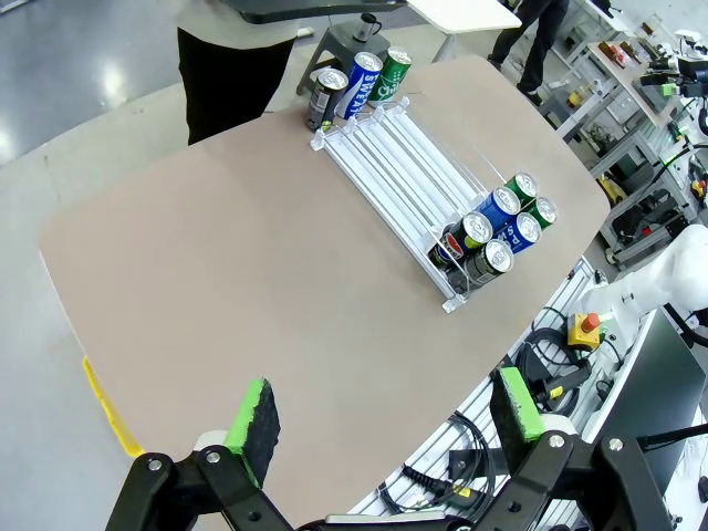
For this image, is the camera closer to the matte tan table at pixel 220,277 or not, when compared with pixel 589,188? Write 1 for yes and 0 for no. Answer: 1
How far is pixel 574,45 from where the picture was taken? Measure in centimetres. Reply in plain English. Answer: From the lens, pixel 574,45 is about 325 centimetres away.
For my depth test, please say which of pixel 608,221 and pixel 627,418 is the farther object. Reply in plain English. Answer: Of pixel 608,221 and pixel 627,418, the one farther from the camera is pixel 608,221.
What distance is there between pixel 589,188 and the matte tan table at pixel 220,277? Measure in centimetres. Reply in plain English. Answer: Pixel 589,188 and the matte tan table at pixel 220,277 sit about 95 centimetres from each other.
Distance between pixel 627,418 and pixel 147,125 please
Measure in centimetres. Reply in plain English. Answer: As the crow flies, pixel 627,418 to pixel 147,125 is 208 centimetres.
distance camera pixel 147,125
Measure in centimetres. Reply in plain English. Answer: The estimated depth of pixel 147,125 from the camera is 159 centimetres.
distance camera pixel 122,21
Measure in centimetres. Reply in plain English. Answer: From the viewpoint of this photo, pixel 122,21 is 178 centimetres away.
